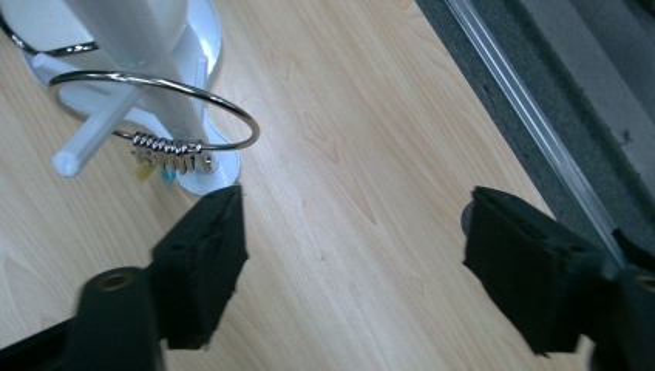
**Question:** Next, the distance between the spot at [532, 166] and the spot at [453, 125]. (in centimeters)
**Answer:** 92.9

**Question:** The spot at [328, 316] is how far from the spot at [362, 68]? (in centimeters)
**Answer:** 25.4

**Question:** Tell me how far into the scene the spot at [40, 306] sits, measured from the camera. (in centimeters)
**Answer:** 26.4

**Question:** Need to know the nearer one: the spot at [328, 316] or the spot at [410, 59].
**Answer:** spot at [328, 316]

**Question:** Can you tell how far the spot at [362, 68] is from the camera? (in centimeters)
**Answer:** 36.0

